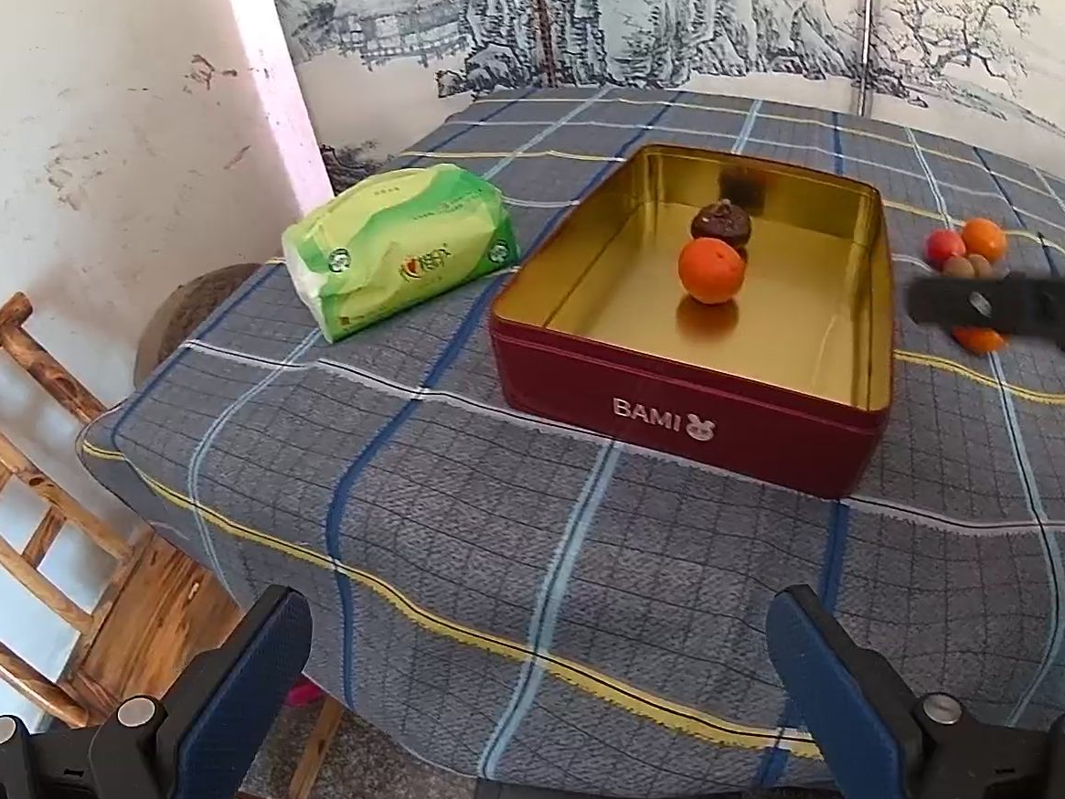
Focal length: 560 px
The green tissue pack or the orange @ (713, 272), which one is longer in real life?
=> the green tissue pack
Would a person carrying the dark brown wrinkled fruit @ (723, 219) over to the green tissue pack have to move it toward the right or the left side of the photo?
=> left
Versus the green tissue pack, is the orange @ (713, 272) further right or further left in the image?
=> right
